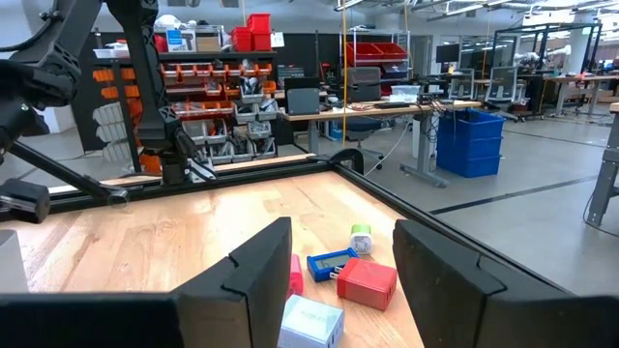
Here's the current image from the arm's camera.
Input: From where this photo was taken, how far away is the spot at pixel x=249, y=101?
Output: 215 cm
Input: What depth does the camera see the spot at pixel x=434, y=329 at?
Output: 8 cm
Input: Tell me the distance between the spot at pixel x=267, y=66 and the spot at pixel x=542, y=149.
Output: 351 cm
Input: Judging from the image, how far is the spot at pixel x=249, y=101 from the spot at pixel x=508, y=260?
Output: 200 cm
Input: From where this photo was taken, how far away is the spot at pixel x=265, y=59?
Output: 216 cm
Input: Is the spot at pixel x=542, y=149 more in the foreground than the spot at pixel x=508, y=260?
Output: no
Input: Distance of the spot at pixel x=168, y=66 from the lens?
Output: 208 cm
